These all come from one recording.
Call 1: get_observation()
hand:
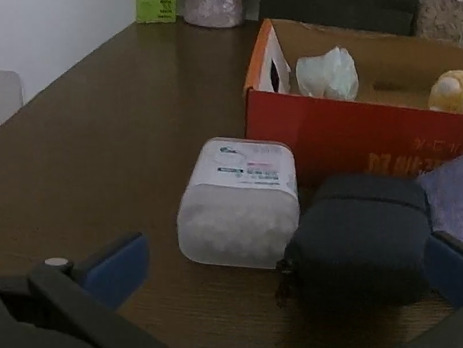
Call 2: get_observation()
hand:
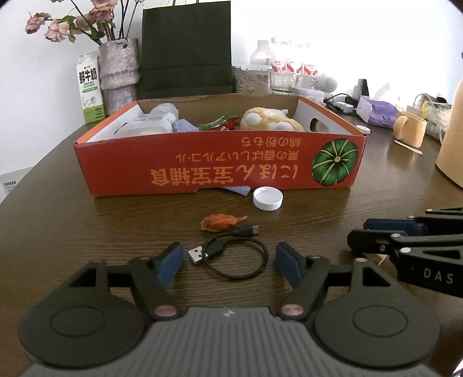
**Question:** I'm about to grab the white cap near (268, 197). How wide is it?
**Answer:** Approximately 1.2 in.

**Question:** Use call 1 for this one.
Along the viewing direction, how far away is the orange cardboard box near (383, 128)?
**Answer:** About 11.9 in.

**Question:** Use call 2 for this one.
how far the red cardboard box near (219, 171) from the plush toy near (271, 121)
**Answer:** Just about 5.4 in.

